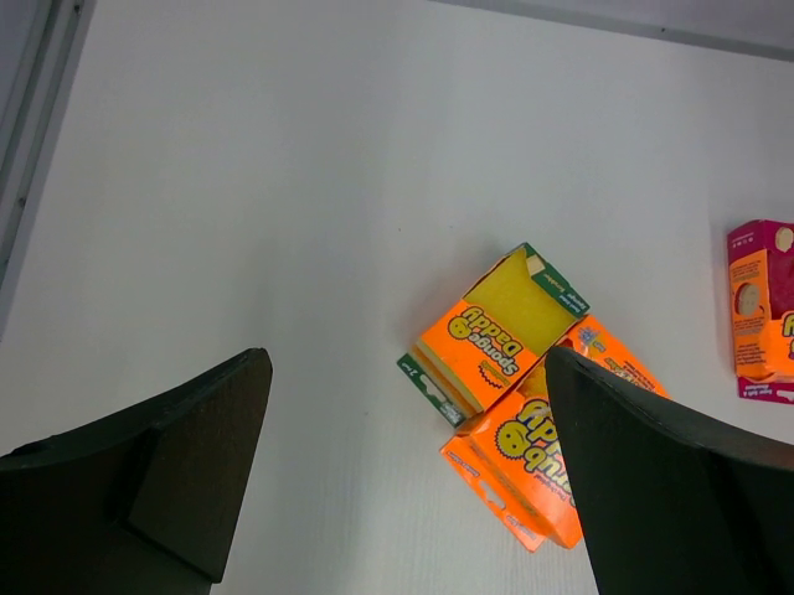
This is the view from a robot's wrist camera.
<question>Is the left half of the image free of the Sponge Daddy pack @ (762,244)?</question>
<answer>Yes</answer>
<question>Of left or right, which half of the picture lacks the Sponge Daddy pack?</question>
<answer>Left</answer>
